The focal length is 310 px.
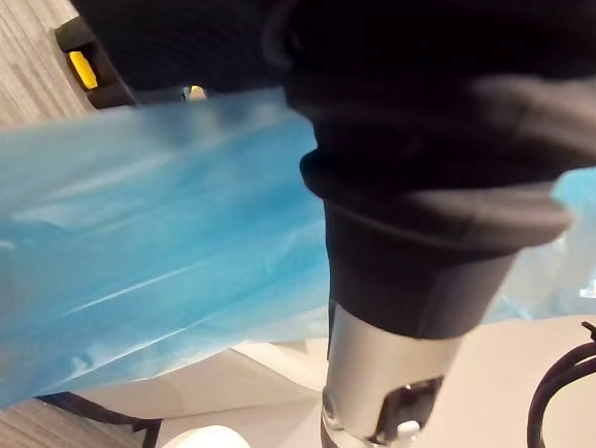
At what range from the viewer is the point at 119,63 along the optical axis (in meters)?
0.07

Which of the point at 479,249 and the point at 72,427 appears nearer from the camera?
the point at 479,249

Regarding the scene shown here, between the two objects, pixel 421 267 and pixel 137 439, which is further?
pixel 137 439

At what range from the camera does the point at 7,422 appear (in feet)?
2.02

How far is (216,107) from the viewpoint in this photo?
8.3 cm

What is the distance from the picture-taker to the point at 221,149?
0.291 ft

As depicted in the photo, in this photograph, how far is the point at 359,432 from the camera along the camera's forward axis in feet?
0.33

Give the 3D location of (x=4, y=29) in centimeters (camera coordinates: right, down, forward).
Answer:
(-78.0, -51.6, 84.3)

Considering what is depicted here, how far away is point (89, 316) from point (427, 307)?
10.0cm

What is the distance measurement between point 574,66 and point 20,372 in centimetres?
15.4

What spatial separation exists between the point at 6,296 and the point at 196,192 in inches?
2.45

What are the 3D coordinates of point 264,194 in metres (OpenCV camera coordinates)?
(-0.010, -0.009, 0.096)

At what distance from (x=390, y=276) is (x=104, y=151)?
0.08m

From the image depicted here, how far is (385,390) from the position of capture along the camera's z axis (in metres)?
0.09

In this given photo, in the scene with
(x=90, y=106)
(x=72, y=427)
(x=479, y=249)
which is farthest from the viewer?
(x=90, y=106)

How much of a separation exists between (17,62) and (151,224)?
3.730 feet

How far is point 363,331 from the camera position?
8.3 centimetres

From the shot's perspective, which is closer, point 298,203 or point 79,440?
point 298,203

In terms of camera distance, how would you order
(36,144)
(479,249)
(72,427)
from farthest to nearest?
(72,427)
(36,144)
(479,249)

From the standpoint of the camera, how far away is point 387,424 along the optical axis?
0.10 m

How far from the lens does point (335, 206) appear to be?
0.07 m

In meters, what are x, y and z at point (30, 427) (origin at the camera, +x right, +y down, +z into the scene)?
(-0.579, 0.441, 0.653)

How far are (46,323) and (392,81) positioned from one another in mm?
116
